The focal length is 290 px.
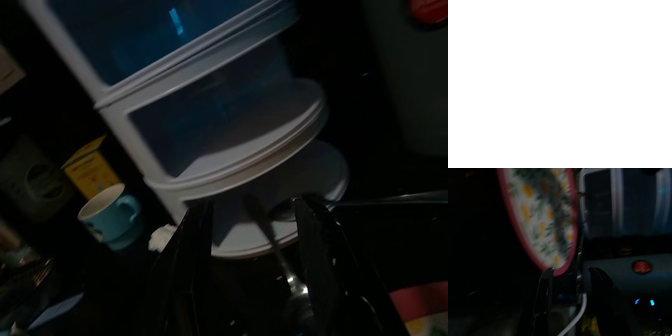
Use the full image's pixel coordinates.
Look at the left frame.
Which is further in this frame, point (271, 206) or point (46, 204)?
point (46, 204)

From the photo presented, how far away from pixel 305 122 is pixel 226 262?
0.18 metres

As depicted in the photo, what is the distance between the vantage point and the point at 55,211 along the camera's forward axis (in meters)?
0.47

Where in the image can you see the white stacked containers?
(210, 126)

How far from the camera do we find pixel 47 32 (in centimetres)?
25.0

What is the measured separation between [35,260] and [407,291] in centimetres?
49.7

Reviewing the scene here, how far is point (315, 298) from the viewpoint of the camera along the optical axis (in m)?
0.08

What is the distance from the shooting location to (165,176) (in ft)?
0.93

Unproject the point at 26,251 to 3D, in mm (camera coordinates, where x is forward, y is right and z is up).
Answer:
(438, -321, -133)

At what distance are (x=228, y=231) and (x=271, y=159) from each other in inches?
4.57

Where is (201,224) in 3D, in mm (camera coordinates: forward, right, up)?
(87, -9, -18)

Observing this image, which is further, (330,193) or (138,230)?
(138,230)

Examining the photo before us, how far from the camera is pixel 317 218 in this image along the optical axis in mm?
86

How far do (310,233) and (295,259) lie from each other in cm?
20.6

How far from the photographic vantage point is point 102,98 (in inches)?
9.97

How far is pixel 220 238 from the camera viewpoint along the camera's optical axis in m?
0.33

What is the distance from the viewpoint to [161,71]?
0.23m

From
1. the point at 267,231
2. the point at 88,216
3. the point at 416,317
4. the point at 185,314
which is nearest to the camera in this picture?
the point at 185,314
